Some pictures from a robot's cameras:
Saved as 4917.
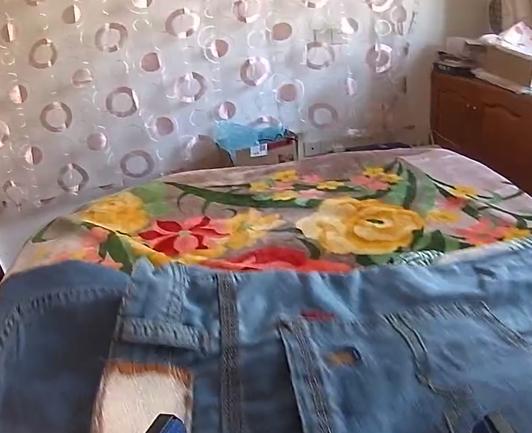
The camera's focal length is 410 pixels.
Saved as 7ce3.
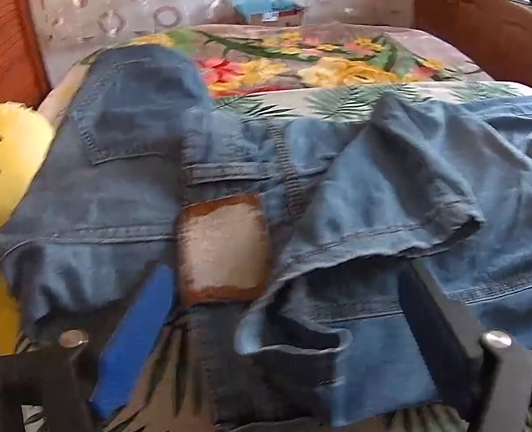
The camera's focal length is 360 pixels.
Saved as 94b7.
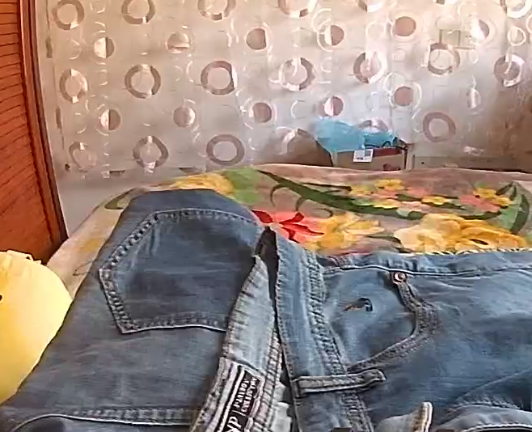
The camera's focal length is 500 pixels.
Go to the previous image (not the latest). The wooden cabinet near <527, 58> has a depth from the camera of 1.2 m.
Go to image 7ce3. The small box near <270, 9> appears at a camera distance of 1.7 m.
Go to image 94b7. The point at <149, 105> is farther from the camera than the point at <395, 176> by 0.6 m.
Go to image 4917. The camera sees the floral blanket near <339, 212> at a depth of 1.1 m.
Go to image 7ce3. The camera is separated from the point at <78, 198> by 0.2 m.
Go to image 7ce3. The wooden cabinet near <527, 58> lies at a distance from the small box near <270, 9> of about 1.3 m.
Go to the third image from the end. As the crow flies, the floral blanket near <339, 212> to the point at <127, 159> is 1.2 m.
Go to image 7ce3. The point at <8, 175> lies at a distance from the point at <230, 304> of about 0.5 m.
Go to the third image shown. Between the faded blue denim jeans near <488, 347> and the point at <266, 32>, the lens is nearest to the faded blue denim jeans near <488, 347>.
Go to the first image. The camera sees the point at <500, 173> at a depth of 1.7 m.
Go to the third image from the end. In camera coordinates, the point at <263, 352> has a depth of 0.2 m.
